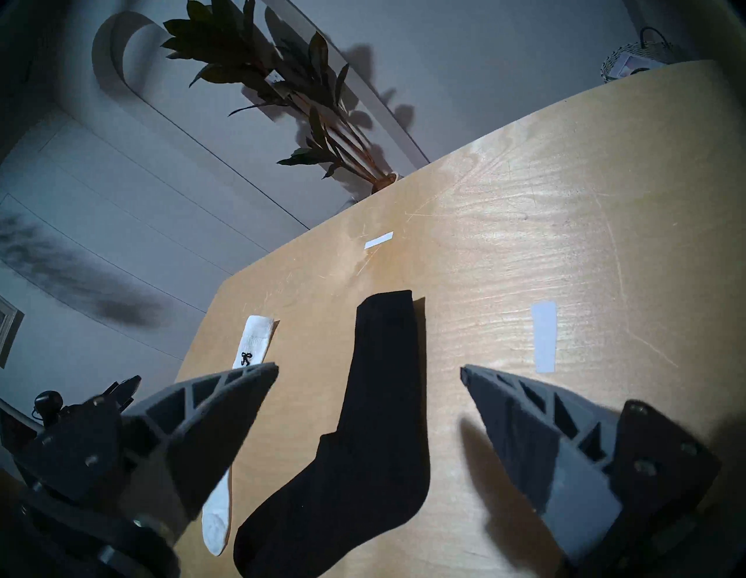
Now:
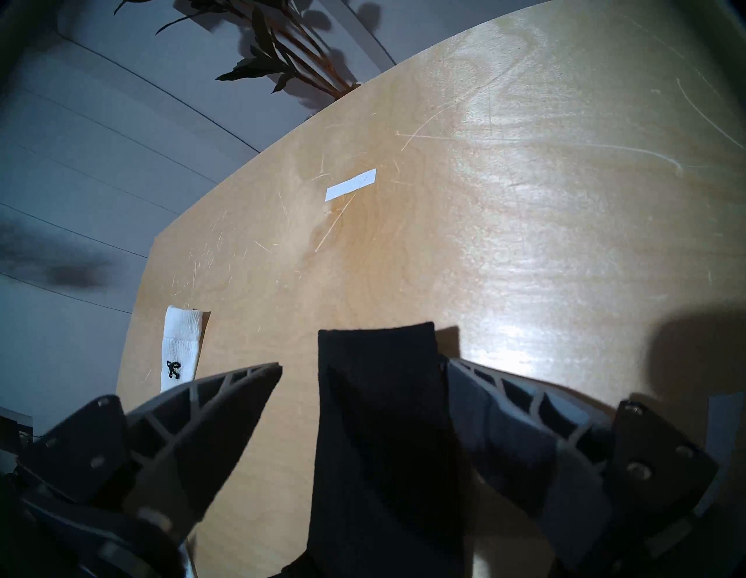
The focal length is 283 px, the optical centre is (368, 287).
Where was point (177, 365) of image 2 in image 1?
[250, 355]
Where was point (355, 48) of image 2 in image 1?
[392, 144]
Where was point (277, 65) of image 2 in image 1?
[327, 155]
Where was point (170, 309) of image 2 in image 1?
[251, 316]
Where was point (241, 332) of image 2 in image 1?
[304, 326]
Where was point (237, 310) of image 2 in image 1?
[302, 314]
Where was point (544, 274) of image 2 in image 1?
[461, 268]
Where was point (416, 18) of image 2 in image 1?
[444, 117]
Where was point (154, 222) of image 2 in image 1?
[206, 277]
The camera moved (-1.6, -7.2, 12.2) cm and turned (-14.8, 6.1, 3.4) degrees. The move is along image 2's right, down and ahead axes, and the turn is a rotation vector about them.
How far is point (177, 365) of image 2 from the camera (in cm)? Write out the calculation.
In image 1: (250, 355)
Lens distortion: too large to triangulate
Estimated depth ≈ 26.8 cm
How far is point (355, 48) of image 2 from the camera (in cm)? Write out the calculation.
In image 1: (392, 144)
Lens distortion: too large to triangulate
Estimated depth ≈ 116.2 cm
